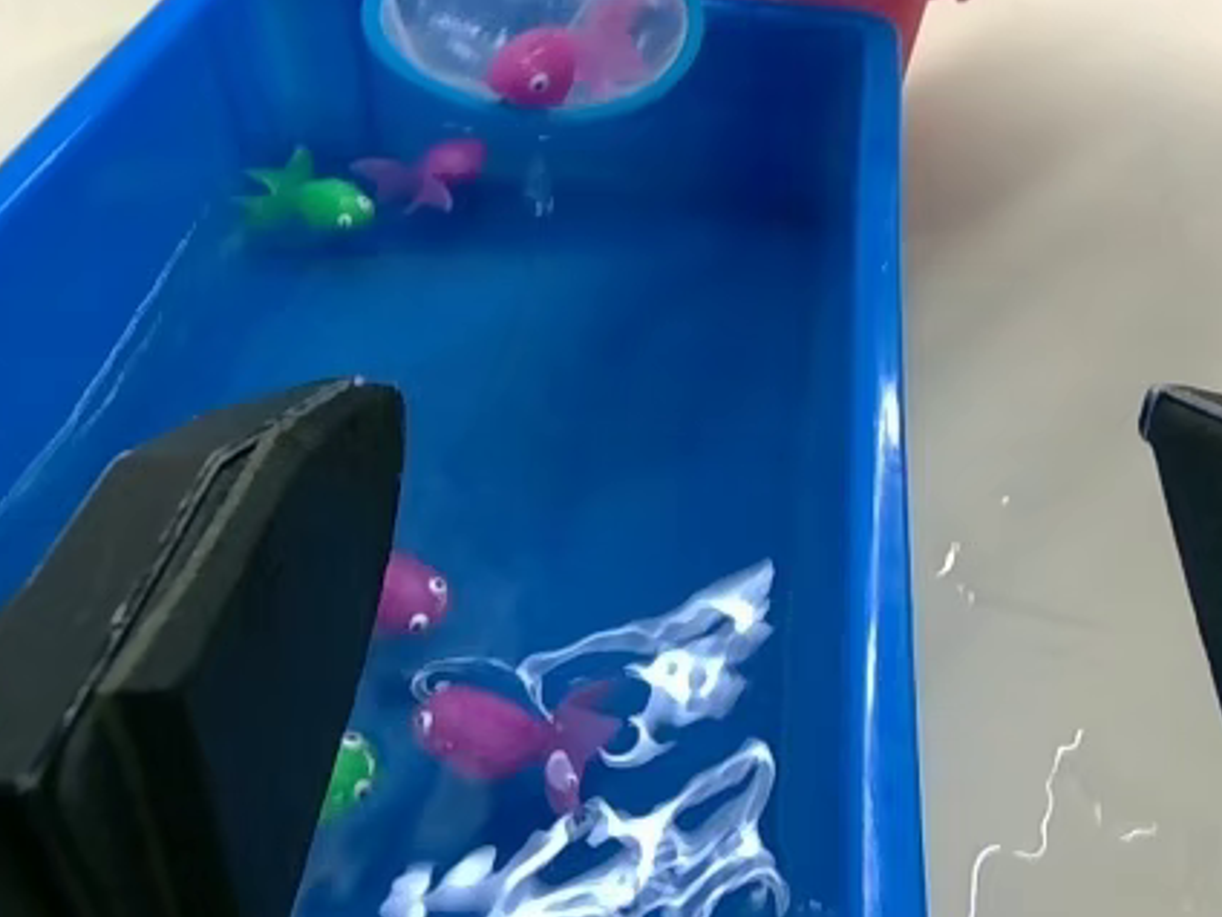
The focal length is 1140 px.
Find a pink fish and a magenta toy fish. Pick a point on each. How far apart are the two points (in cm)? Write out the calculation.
Pink fish: pixel (474, 731), depth ≈ 21.1 cm
Magenta toy fish: pixel (416, 595), depth ≈ 23.4 cm
Offset across the image ≈ 2.7 cm
Depth offset = 23.4 - 21.1 = 2.3 cm
Distance = √(offset across the image² + depth offset²) = √(2.7² + 2.3²) = 3.5 cm
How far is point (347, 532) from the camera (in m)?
0.084
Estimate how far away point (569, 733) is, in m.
0.217
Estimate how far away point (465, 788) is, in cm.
20.9
